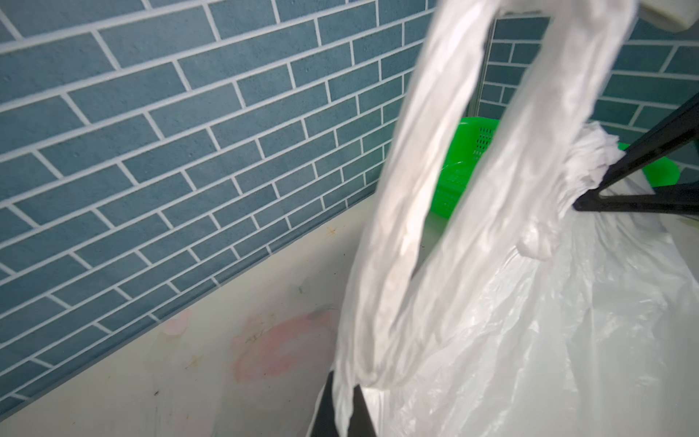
Input: I'd like the distance from the camera to the spot at pixel (476, 100).
A: 26.5 inches B: 55.8 inches
Output: A
Input: I'd like the distance from the camera to the spot at pixel (583, 230).
A: 30.3 inches B: 6.3 inches C: 13.8 inches
Output: B
Input: I'd like the distance from the camera to the spot at pixel (334, 192).
A: 13.3 inches B: 22.5 inches
Output: B
Input: I'd like the distance from the camera to the spot at pixel (324, 196).
A: 22.2 inches B: 42.1 inches
Output: A
Input: I'd like the distance from the camera to the spot at pixel (241, 130).
A: 24.6 inches B: 15.8 inches
Output: B
Input: I'd like the distance from the camera to the spot at pixel (372, 180).
A: 24.6 inches B: 42.3 inches
Output: A
Input: How much distance separates the camera from the spot at pixel (126, 65)?
A: 11.7 inches B: 20.5 inches C: 6.6 inches
Output: A
Input: Find the distance between the spot at pixel (372, 180) and the spot at pixel (324, 196).
A: 3.2 inches B: 9.7 inches C: 5.5 inches D: 16.9 inches
Output: C
